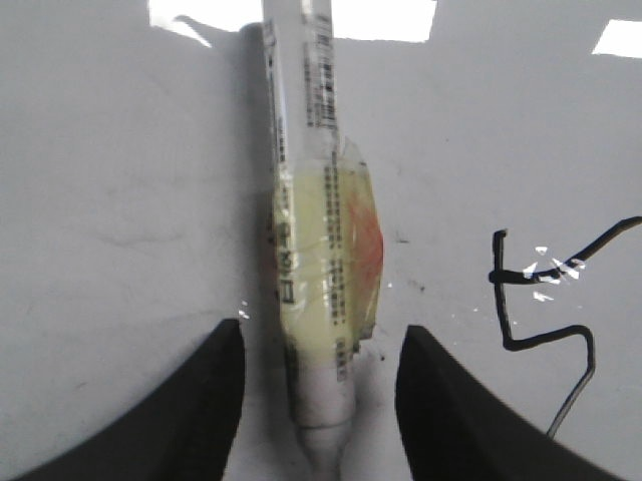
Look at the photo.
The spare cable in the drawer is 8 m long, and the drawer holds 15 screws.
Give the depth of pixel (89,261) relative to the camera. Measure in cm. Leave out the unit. 10.9
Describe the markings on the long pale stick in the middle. It has small dark marks spaced in rows along its length.
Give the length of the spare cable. 8 m
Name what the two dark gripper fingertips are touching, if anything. Nothing, as far as can be seen
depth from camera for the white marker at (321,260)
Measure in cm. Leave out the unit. 10.0
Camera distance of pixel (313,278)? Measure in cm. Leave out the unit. 10.0
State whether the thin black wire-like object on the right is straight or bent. It is bent, with several sharp turns.
